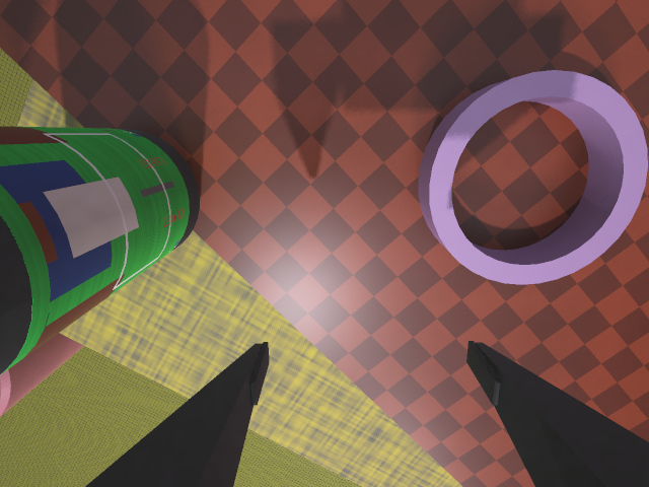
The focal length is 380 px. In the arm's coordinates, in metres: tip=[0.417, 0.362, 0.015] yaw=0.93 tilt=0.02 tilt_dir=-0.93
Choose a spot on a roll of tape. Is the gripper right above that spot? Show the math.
Roll of tape: at (599, 198)
Spot straight below the gripper: (353, 257)
Offset right in the image ≈ 0.118 m
Offset up in the image ≈ 0.033 m
Image right, in the arm's axes = (cos(yaw), sin(yaw)) = (cos(0.93), sin(0.93)) = (0.598, 0.802)
Image up, in the arm's axes = (-sin(yaw), cos(yaw)) = (-0.802, 0.598)
Move = offset right * image right + offset up * image up = 0.118 * (0.598, 0.802) + 0.033 * (-0.802, 0.598) = (0.044, 0.114) m
Target = tip + move = (0.417, 0.362) + (0.044, 0.114) = (0.461, 0.476) m
Distance to move = sqrt(0.044^2 + 0.114^2) = 0.122 m
Lined up (within 0.02 m)? 0.122 >= 0.02, so no
